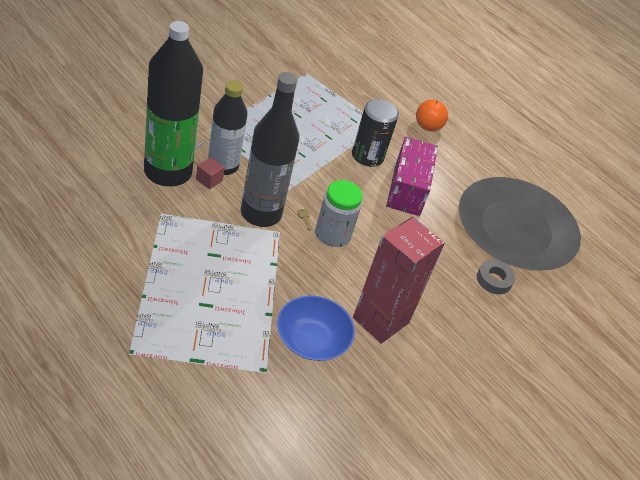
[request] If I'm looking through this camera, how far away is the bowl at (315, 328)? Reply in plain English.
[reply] The estimated depth of the bowl at (315, 328) from the camera is 1.38 metres.
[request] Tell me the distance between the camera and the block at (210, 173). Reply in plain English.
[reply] Relative to the camera, the block at (210, 173) sits at a depth of 1.53 metres.
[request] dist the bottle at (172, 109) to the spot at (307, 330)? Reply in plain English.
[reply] distance from the bottle at (172, 109) to the spot at (307, 330) is roughly 0.42 metres
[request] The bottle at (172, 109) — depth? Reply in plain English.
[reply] The image puts the bottle at (172, 109) at a depth of 1.40 metres.
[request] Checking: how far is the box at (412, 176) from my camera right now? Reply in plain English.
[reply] Seen from the camera, the box at (412, 176) lies at a depth of 1.57 metres.
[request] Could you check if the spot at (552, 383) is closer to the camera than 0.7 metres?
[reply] no
